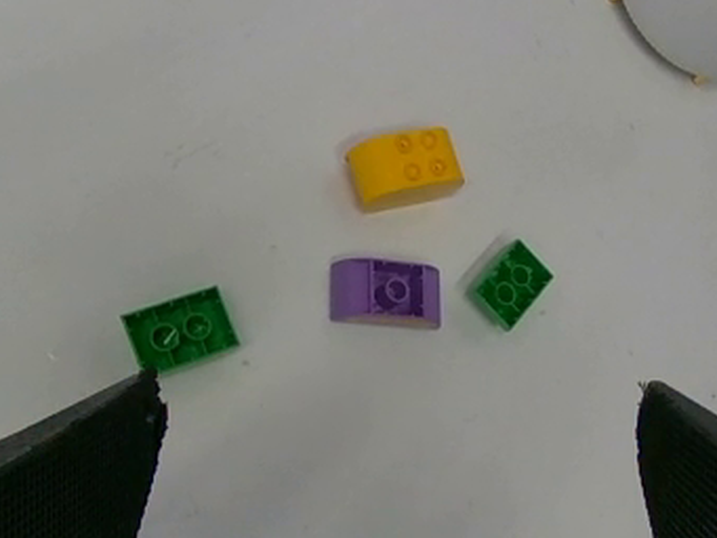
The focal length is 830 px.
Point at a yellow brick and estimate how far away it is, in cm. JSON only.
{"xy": [400, 169], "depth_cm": 44.1}
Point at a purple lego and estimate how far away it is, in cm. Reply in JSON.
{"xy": [381, 291], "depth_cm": 43.9}
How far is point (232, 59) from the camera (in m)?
0.453
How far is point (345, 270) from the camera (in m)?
0.436
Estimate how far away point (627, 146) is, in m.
0.566
